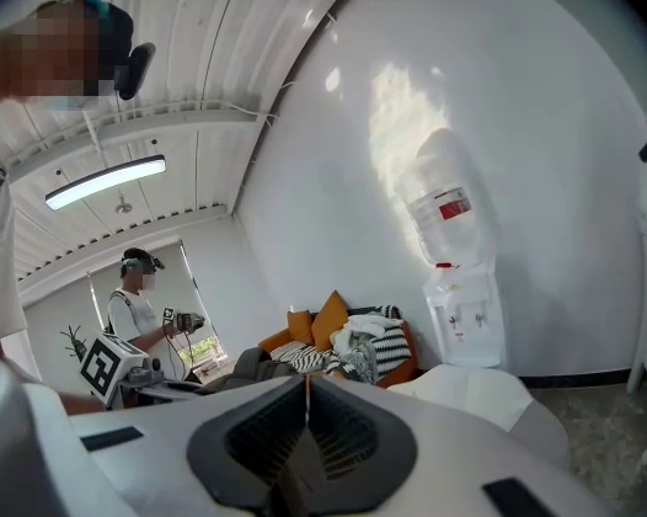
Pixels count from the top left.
<question>Find how much deeper point <396, 121> is than point <442, 369> in this image.
1) 15cm
2) 31cm
3) 7cm</question>
<answer>2) 31cm</answer>
<question>how far away is point <271, 166> from point <453, 309>
1) 59cm
2) 91cm
3) 212cm
4) 139cm</question>
<answer>3) 212cm</answer>
<question>How far does the camera sit from point <271, 166>?
1) 547cm
2) 198cm
3) 119cm
4) 329cm</question>
<answer>2) 198cm</answer>
<question>Depth to point <375, 243>, please.
1) 126cm
2) 204cm</question>
<answer>1) 126cm</answer>
<question>How much is the distance from point <375, 243> to point <442, 369>?
1) 47cm
2) 86cm</question>
<answer>2) 86cm</answer>
